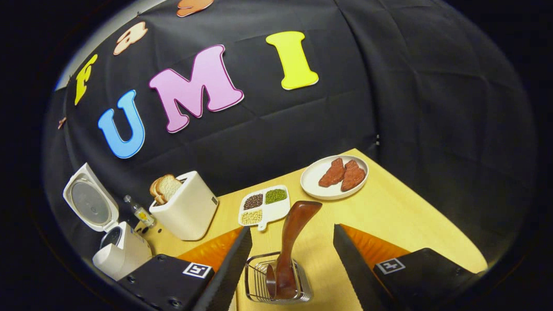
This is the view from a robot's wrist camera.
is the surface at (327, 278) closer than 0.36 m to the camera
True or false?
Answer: True
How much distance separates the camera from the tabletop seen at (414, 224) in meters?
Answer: About 0.217 m
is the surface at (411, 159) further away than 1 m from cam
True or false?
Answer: False
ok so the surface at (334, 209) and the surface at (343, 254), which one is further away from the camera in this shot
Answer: The surface at (334, 209)
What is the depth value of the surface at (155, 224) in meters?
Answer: About 0.552 m
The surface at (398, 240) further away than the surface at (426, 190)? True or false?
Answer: False
